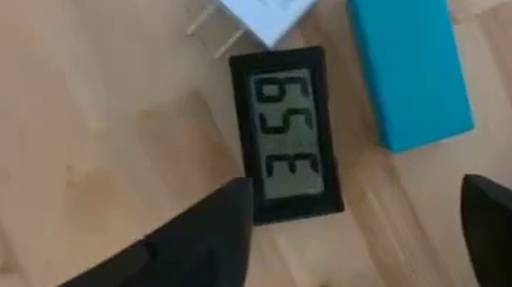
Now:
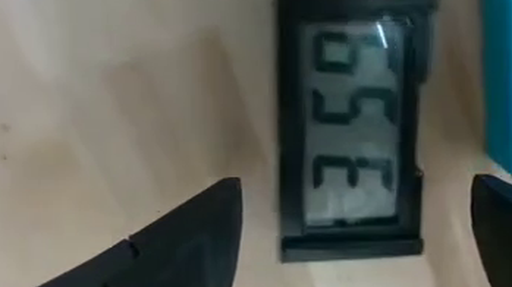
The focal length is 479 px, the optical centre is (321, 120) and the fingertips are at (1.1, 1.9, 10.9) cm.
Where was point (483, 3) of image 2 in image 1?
[358, 51]
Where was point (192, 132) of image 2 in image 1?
[188, 152]
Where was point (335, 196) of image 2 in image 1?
[282, 180]
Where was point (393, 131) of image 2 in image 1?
[313, 134]
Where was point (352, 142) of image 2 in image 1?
[288, 144]
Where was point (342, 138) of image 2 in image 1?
[282, 142]
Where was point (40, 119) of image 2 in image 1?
[92, 159]
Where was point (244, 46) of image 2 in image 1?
[215, 95]
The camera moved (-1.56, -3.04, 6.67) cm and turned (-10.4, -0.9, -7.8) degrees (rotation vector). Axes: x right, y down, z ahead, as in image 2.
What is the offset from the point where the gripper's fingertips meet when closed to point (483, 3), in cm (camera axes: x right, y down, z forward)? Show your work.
Match in image 1: (358, 51)
Lens distortion: small
Corrected for the turn = (358, 51) rotated by (10.4, 0.9, 7.8) degrees = (383, -34)
Parallax in x = 383 − 483 = -100 px
Pixels from centre = 383 − 321 = 62 px
Depth = (focal length × move right − pixels from centre × move ahead) ÷ parallax = (479 × (-1.56) − 62 × 6.67) ÷ (-100) = (-747.24 − 413.54) ÷ (-100) = -1160.78 ÷ (-100) = 11.6 cm
Right of the camera = (x − centre x) × depth ÷ focal length = (483 − 321) × 11.6 ÷ 479 = 3.9 cm
Down from the camera = (y − centre y) × depth ÷ focal length = (3 − 120) × 11.6 ÷ 479 = -2.8 cm
From the fingertips = (right, down, depth) − fingertips = (3.9, -2.8, 11.6) − (1.1, 1.9, 10.9) = (2.8, -4.7, 0.7) cm
Would the fingertips close on that exact spot? no
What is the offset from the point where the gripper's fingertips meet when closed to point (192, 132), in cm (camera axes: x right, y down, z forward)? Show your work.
Match in image 1: (188, 152)
Lens distortion: small
Corrected for the turn = (188, 152) rotated by (10.4, 0.9, 7.8) degrees = (198, 47)
Parallax in y = 47 − 132 = -85 px
Pixels from centre = 47 − 120 = -73 px
Depth = (focal length × move down − pixels from centre × move ahead) ÷ parallax = (479 × (-3.04) − (-73) × 6.67) ÷ (-85) = (-1456.16 − (-486.91)) ÷ (-85) = -969.25 ÷ (-85) = 11.4 cm
Right of the camera = (x − centre x) × depth ÷ focal length = (192 − 321) × 11.4 ÷ 479 = -3.1 cm
Down from the camera = (y − centre y) × depth ÷ focal length = (132 − 120) × 11.4 ÷ 479 = 0.3 cm
From the fingertips = (right, down, depth) − fingertips = (-3.1, 0.3, 11.4) − (1.1, 1.9, 10.9) = (-4.2, -1.6, 0.5) cm
Would the fingertips close on that exact spot? maybe
